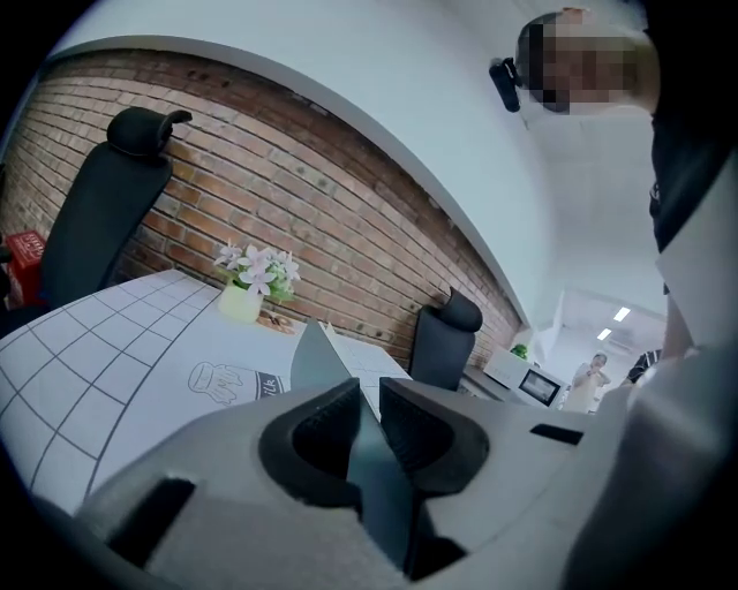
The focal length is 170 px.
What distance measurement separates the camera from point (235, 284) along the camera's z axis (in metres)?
0.340

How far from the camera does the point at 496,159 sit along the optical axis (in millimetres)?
681

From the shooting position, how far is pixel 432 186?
0.594m

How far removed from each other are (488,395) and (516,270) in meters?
0.876

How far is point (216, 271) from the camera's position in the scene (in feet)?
1.442

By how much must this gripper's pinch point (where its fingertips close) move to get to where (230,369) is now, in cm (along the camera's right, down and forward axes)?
(-22.3, 6.2, 10.3)

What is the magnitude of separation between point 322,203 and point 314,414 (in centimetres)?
61.1

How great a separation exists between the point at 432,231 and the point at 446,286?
31.9cm

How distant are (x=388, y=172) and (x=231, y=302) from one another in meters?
0.692

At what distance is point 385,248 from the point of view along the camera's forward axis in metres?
0.689

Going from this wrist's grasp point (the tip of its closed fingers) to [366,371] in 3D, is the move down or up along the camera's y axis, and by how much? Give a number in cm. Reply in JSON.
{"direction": "down", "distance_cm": 15.6}

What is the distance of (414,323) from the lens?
0.870 m

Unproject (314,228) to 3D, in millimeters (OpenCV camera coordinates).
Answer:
(-187, -224, 550)

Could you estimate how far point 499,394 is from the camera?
2.639 ft

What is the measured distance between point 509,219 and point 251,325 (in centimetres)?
134.1

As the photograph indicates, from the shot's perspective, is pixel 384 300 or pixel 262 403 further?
pixel 384 300

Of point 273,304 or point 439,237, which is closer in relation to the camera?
point 273,304

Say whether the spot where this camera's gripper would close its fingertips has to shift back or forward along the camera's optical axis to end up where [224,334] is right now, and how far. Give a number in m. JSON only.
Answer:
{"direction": "forward", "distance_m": 0.165}

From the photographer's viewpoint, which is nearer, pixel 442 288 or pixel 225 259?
pixel 225 259

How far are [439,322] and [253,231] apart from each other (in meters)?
0.849

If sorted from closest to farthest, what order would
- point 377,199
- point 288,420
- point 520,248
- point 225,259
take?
point 288,420
point 225,259
point 377,199
point 520,248

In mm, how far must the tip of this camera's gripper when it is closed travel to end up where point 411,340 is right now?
831

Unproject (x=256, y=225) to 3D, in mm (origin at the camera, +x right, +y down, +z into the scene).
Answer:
(-352, -218, 465)

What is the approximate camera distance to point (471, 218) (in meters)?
0.676

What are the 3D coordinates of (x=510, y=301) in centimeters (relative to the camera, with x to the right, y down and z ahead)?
(136.8, 6.3, 142.2)

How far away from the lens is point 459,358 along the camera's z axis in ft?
2.898

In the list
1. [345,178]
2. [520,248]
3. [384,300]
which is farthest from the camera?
[520,248]
